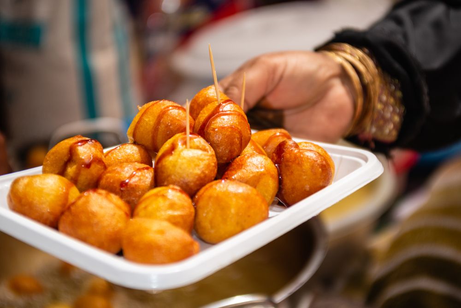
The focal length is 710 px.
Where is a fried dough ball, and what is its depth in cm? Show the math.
Position in the image: (156, 241)
Opposite edges: (123, 238), (198, 247)
Size in pixels = √((198 − 123)² + (247 − 238)²) = 76 px
Actual size ≈ 3.7 cm
Distance = focal length × actual size ÷ size in pixels = 710 × 3.7 ÷ 76 = 34.6 cm
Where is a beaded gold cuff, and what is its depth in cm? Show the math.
Position in the image: (369, 94)
Opposite edges: (346, 44), (391, 141)
Size in pixels = √((391 − 346)² + (141 − 44)²) = 107 px
Actual size ≈ 8.3 cm
Distance = focal length × actual size ÷ size in pixels = 710 × 8.3 ÷ 107 = 55.1 cm
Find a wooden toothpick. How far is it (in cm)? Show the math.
Position in the image: (214, 74)
Opposite edges: (209, 44), (219, 103)
Size in pixels = √((219 − 209)² + (103 − 44)²) = 60 px
Actual size ≈ 3.4 cm
Distance = focal length × actual size ÷ size in pixels = 710 × 3.4 ÷ 60 = 40.2 cm
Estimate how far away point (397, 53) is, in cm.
54.5
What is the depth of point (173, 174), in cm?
37.6
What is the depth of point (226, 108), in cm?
40.5
